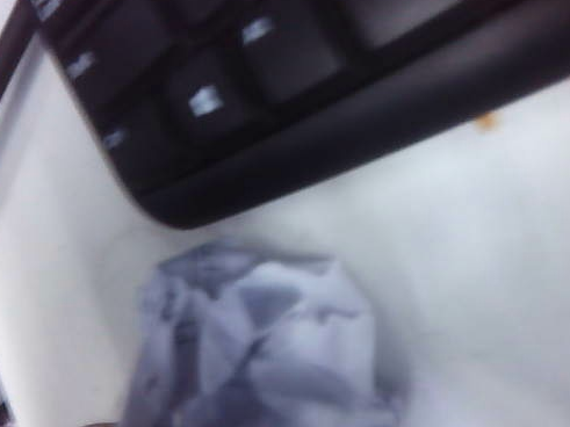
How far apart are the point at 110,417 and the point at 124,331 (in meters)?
0.037

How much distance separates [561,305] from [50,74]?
0.151 meters

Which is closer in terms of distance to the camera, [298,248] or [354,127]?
[354,127]

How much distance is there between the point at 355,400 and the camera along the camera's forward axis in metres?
0.099

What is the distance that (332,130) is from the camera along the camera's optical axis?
0.097m

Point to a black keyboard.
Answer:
(294, 63)

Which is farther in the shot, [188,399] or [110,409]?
[110,409]

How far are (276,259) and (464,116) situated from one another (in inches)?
2.10

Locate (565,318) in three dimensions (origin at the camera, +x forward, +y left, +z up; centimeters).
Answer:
(8.8, -4.9, -1.8)

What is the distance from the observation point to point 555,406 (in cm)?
9.2

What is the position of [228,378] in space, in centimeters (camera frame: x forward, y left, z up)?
(10.1, 1.1, -3.1)

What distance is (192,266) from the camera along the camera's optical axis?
12.0 centimetres

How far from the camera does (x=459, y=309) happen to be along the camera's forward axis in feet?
0.327

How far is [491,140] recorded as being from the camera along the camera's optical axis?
0.293ft

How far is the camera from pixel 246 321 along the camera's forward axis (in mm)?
105

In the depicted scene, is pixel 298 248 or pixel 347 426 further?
pixel 298 248

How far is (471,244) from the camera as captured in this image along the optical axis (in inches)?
3.75
